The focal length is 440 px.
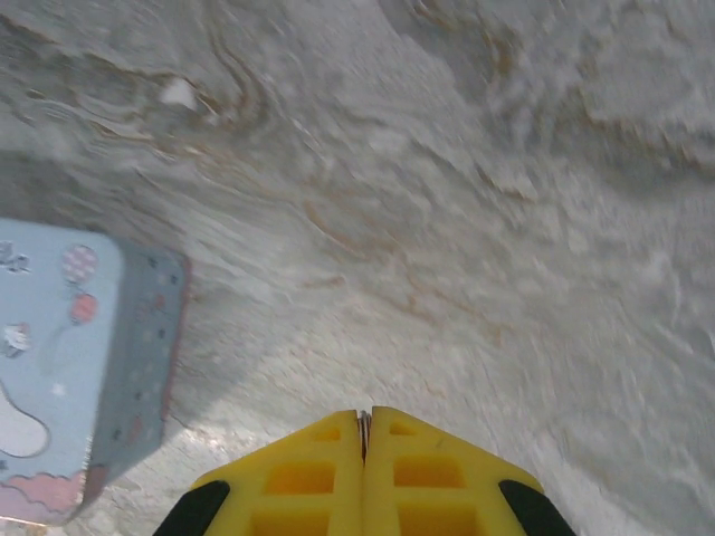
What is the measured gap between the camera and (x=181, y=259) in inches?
10.04

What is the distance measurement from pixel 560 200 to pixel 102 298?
24.3 centimetres

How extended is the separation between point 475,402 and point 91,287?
0.674ft

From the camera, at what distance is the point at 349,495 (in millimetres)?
60

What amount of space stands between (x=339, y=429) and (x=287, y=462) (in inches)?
0.55

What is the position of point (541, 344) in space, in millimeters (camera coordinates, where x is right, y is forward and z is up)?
(105, 250, -44)

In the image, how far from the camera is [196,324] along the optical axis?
0.859 ft

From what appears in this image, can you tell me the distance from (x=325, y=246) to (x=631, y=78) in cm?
20.5

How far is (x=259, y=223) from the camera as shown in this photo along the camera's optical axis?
10.33 inches

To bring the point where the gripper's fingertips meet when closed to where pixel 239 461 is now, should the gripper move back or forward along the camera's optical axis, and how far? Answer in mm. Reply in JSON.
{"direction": "back", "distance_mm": 23}

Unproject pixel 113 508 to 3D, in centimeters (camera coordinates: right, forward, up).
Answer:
(-14.7, 25.9, -14.4)

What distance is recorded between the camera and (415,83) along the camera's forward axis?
10.28 inches

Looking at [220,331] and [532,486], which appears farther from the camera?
[220,331]

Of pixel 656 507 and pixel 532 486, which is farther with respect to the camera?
pixel 656 507

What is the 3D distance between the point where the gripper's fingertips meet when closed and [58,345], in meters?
0.161

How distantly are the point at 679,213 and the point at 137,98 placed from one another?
0.332 m

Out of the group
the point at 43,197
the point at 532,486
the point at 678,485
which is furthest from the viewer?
the point at 43,197

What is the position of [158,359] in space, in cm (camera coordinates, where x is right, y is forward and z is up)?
(-10.9, 23.6, -4.9)

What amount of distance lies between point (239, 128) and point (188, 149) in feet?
0.112

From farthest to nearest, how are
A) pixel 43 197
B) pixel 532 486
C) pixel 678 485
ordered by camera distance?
pixel 43 197
pixel 678 485
pixel 532 486

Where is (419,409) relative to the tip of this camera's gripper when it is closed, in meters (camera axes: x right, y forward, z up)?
(0.034, 0.159, -0.046)

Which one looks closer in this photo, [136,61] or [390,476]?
[390,476]

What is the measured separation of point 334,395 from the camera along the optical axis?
255mm

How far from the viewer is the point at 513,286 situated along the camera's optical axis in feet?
0.827

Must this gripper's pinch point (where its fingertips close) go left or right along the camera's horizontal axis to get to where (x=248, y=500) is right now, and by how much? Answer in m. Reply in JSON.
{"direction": "left", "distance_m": 0.016}

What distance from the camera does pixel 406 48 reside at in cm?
26.3

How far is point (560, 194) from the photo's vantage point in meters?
0.253
